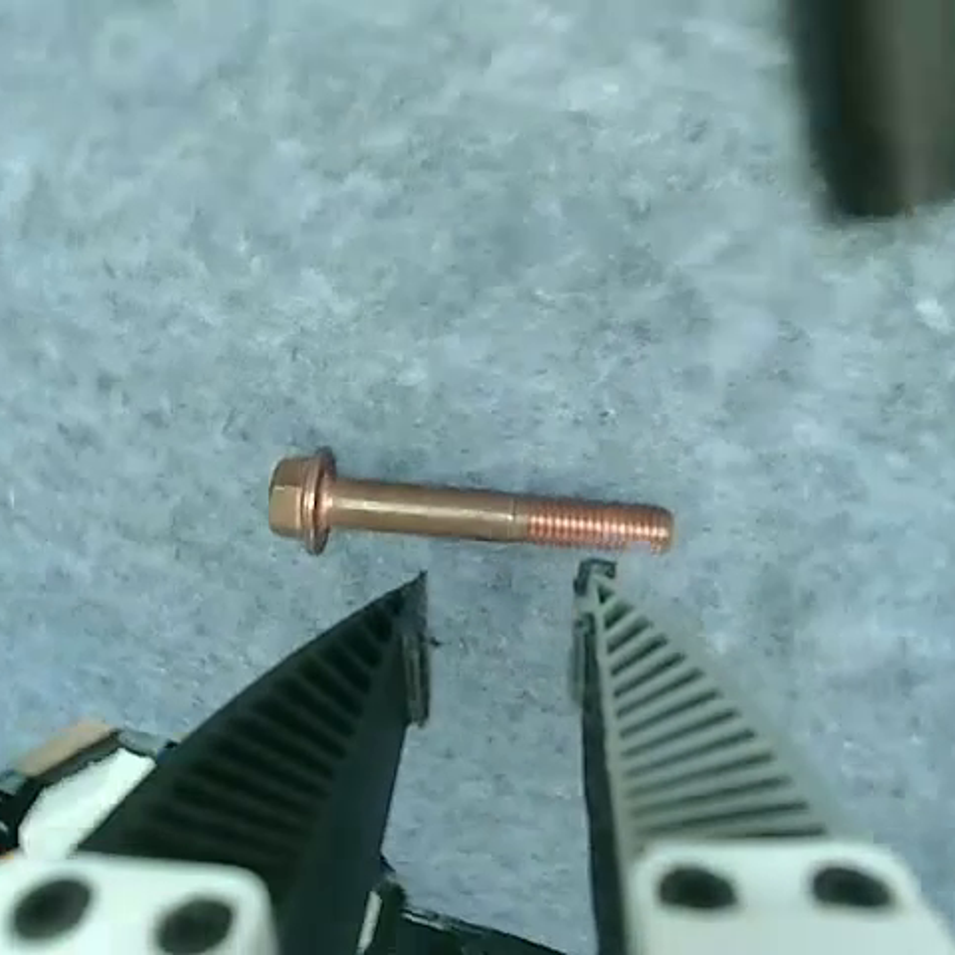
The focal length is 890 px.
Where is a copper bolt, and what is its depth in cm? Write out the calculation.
Pixel: (311, 502)
Endpoints: (269, 501), (597, 501)
Size in the image = 597 - 269 = 328 px
Physical size ≈ 6.3 cm
Depth = focal length × physical size / size in the image = 890 × 6.3 / 328 = 17.1 cm
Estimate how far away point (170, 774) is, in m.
0.093
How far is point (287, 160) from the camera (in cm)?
14.2
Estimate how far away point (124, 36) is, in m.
0.134
